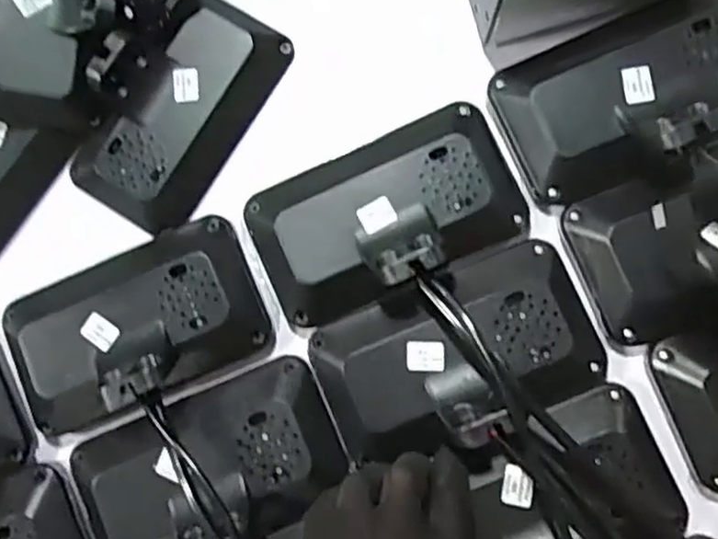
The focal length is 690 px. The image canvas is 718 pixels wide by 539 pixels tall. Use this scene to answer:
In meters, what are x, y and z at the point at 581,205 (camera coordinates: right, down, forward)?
(0.133, -0.039, 0.421)

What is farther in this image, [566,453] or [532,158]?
[532,158]

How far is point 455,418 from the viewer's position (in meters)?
0.378

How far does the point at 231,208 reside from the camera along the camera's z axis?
45.4 cm

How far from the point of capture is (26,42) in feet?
1.353

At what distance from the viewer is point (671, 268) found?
0.400 metres

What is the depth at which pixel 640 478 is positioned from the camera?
1.278ft

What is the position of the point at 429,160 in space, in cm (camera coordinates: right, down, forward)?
(4.2, -6.5, 41.1)

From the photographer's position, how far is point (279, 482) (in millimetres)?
397

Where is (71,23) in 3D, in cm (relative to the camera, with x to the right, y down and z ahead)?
(-17.7, -15.1, 40.8)

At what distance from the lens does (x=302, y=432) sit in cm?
39.7

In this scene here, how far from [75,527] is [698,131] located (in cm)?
42.6

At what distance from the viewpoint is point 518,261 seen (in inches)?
16.36

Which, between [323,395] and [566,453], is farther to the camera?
[323,395]

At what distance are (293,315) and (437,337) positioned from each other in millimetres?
88

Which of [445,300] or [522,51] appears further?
[522,51]

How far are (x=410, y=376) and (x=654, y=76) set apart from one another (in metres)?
0.225

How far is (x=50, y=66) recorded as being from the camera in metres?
0.419

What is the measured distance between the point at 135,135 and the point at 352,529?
10.62 inches

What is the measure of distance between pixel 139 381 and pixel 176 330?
4.3 cm

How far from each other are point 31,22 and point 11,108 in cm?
5.6
